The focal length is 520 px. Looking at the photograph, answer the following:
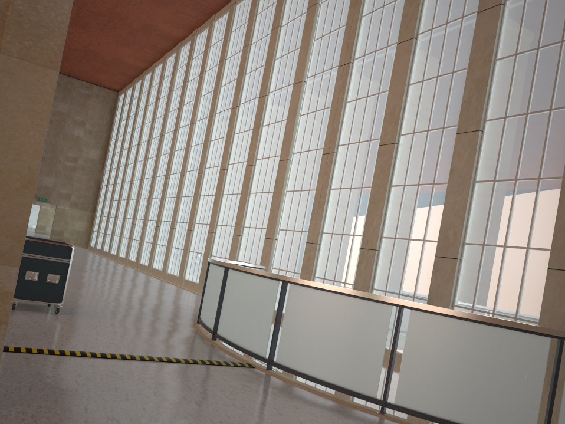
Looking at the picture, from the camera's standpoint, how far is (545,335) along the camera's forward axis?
708 cm

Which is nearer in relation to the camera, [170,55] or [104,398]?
[104,398]

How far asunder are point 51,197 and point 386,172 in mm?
47078

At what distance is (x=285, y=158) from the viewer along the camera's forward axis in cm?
2301

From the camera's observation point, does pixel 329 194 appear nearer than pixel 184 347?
No

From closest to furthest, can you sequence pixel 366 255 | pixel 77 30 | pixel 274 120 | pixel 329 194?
pixel 366 255 < pixel 329 194 < pixel 274 120 < pixel 77 30

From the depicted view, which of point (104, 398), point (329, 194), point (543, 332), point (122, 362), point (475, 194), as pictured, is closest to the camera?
point (104, 398)

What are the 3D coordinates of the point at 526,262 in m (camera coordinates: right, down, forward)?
(5.75, 1.20, 12.29)

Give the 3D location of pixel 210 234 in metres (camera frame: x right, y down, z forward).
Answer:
(-3.91, 1.23, 28.38)

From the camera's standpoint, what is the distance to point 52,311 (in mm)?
11515

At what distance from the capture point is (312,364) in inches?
340

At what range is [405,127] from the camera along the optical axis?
55.7 ft

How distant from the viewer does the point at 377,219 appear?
16.9 meters

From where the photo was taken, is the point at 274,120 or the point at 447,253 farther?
the point at 274,120

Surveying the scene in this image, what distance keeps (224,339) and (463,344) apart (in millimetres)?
5136

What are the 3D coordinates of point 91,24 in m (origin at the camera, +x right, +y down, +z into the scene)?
(-14.68, -14.35, 40.82)

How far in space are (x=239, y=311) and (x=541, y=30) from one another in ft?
33.6

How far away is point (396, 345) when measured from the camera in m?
7.83

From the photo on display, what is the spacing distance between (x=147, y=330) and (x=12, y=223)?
6.50 m

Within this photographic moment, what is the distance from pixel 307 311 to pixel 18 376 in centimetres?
455

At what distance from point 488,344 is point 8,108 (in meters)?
6.65

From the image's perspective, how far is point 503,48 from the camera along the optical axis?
47.0ft

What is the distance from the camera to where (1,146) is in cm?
522
